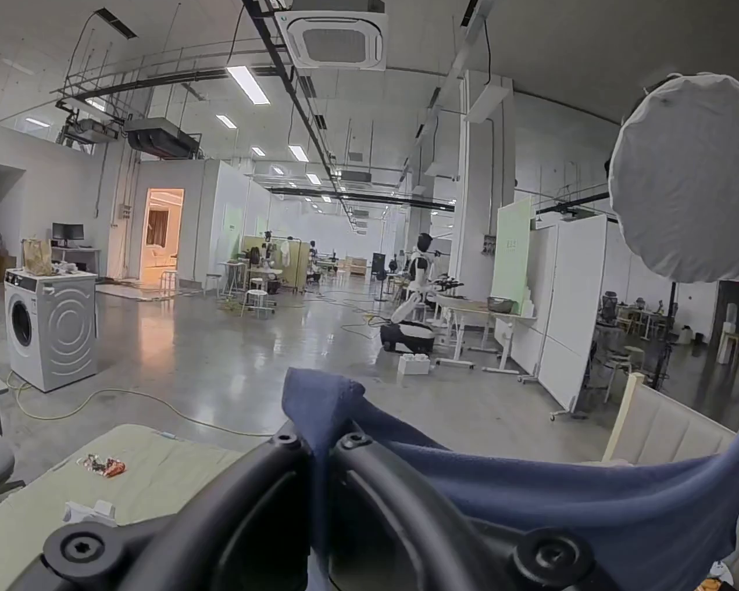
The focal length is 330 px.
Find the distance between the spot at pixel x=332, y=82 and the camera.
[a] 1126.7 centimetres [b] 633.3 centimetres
[b] 633.3 centimetres
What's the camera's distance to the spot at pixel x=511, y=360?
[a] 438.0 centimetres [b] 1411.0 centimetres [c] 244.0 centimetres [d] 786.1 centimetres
[a] 438.0 centimetres
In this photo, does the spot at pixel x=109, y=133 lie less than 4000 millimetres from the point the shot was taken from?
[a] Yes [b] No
[b] No
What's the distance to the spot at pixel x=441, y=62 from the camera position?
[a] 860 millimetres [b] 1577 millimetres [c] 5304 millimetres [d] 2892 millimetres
[c] 5304 millimetres
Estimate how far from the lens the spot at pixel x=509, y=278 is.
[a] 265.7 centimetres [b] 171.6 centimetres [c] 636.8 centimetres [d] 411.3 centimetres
[d] 411.3 centimetres
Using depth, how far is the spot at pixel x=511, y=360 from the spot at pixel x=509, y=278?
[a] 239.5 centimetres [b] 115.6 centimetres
[b] 115.6 centimetres
